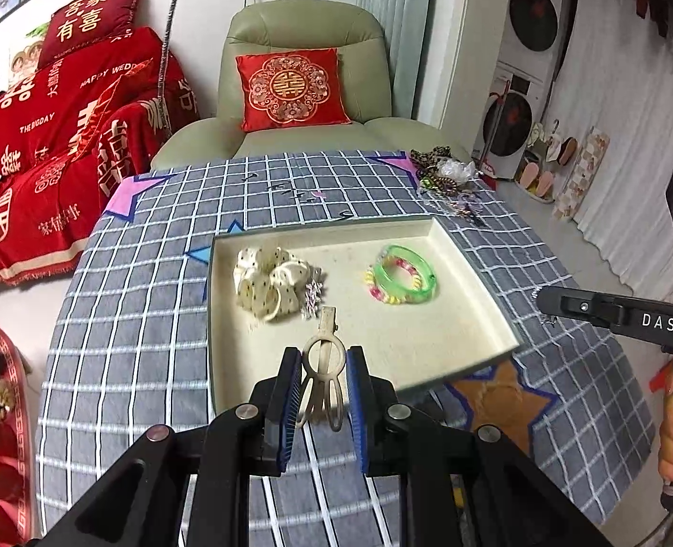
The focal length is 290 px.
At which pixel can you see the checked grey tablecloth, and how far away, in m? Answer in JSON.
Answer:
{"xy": [131, 297], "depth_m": 0.285}

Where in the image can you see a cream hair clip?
(324,359)

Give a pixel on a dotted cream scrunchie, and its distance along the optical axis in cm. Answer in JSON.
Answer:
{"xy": [267, 283], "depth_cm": 26.2}

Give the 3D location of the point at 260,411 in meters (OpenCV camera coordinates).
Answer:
(-0.021, 0.039, 0.074)

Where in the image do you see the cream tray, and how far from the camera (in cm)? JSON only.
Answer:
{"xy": [448, 296], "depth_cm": 33.1}

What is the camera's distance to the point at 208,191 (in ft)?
1.465

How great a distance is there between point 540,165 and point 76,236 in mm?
2848

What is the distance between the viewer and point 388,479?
0.191 meters

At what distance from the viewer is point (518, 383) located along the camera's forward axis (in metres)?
0.256

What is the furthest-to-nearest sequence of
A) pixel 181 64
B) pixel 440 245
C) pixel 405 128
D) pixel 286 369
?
pixel 181 64 → pixel 405 128 → pixel 440 245 → pixel 286 369

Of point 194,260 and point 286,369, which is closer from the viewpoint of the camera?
point 286,369

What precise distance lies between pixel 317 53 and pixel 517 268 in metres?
1.125

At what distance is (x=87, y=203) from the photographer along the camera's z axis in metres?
0.758

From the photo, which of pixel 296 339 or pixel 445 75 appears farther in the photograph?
pixel 445 75

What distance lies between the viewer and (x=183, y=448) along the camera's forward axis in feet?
0.199

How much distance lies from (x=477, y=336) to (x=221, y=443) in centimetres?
30.1

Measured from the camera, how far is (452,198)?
1.666 feet

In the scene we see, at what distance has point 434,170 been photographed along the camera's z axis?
54.8 cm

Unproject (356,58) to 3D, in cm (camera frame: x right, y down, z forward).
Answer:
(9.8, -96.2, 106.0)

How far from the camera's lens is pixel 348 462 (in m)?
0.199

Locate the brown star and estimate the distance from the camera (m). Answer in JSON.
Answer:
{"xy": [497, 397], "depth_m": 0.245}

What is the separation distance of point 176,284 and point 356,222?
231 millimetres
